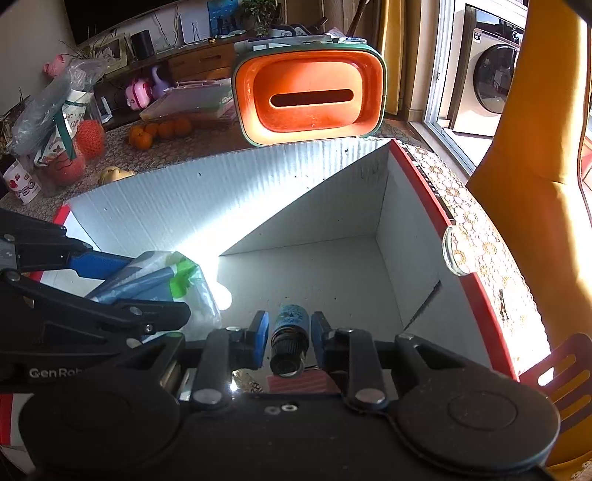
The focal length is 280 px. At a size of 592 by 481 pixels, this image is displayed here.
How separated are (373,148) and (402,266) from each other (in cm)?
9.0

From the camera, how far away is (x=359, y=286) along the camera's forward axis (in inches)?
9.03

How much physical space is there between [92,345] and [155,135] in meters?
0.47

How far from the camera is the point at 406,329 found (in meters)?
0.19

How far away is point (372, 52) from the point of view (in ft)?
0.81

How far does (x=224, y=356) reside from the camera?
2.91 inches

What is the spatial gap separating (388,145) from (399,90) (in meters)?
1.43

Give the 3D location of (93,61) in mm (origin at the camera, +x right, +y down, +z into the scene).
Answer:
(-382, -371, 329)

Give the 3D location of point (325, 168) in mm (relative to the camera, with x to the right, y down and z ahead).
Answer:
(26, -62, 195)

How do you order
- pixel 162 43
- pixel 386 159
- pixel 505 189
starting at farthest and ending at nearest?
1. pixel 162 43
2. pixel 505 189
3. pixel 386 159

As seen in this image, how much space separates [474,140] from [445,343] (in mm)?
1731

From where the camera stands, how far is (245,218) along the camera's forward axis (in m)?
0.23

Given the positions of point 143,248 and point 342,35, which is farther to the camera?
point 342,35

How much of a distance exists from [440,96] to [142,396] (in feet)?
5.47

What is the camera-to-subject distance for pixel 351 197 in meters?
0.22

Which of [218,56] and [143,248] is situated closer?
[143,248]

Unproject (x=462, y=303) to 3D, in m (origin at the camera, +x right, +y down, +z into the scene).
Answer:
(0.084, 0.025, 0.114)

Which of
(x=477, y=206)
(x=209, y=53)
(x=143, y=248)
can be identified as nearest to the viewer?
(x=143, y=248)

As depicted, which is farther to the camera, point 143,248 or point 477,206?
point 477,206

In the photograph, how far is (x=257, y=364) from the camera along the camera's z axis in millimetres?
97

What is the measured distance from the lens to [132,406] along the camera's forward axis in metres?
0.05

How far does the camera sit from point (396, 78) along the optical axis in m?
1.18

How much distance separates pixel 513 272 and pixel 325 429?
0.29 m
